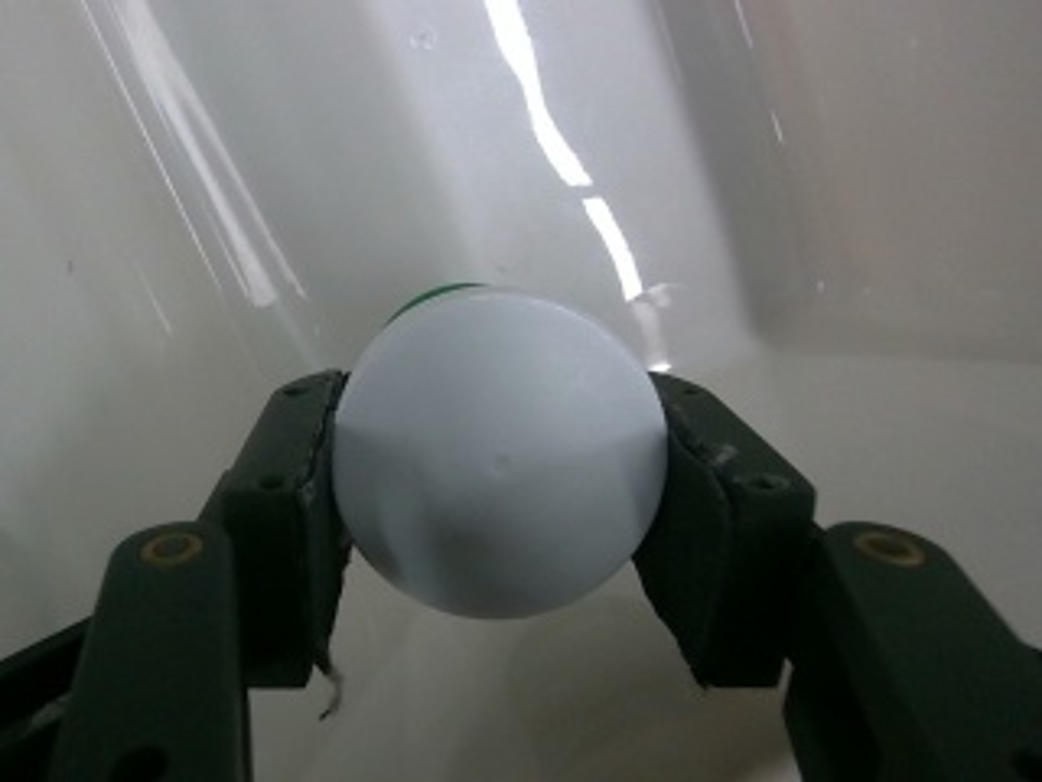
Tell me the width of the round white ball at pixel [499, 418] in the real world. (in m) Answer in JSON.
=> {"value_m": 0.04}
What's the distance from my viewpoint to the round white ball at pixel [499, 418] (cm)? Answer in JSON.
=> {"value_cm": 8}
